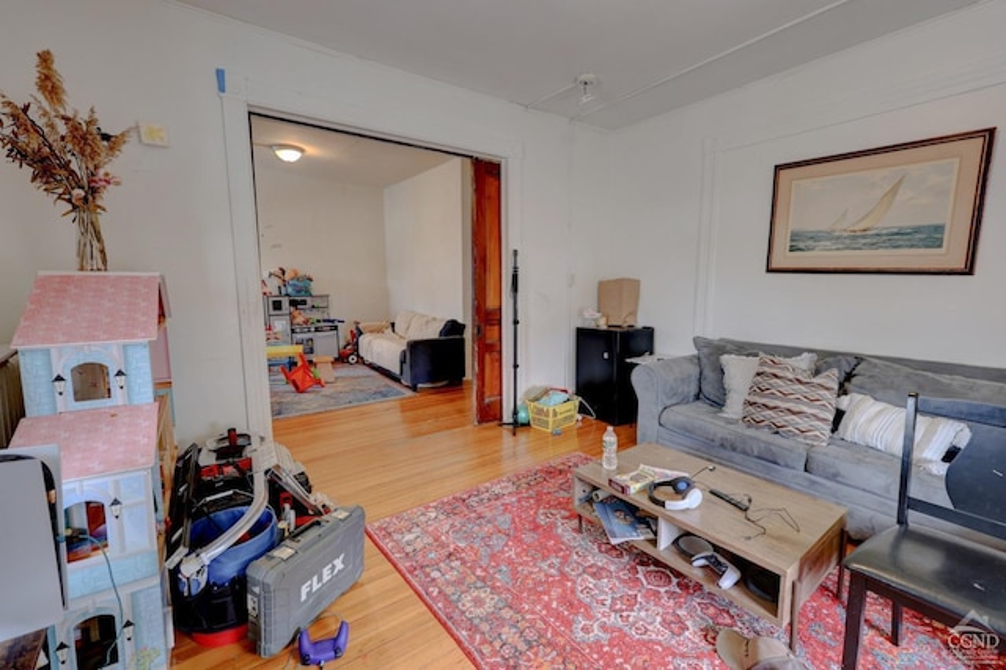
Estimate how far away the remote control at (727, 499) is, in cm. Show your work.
Opposite edges: (708, 492), (750, 503)
Real size across the view ≈ 18.2 cm
Size in the image = √((750 - 708)² + (503 - 492)²) = 43 px
Focal length ≈ 440 px
Depth = focal length × real size / size in the image = 440 × 18.2 / 43 = 186.2 cm
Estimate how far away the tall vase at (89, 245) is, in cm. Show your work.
Opposite edges: (88, 211), (92, 271)
Real size across the view ≈ 24.2 cm
Size in the image = √((92 - 88)² + (271 - 211)²) = 60 px
Depth = focal length × real size / size in the image = 440 × 24.2 / 60 = 177.5 cm
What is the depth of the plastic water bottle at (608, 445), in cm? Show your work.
Opposite edges: (609, 425), (609, 471)
Real size across the view ≈ 22.5 cm
Size in the image = 471 - 425 = 46 px
Depth = focal length × real size / size in the image = 440 × 22.5 / 46 = 215.2 cm
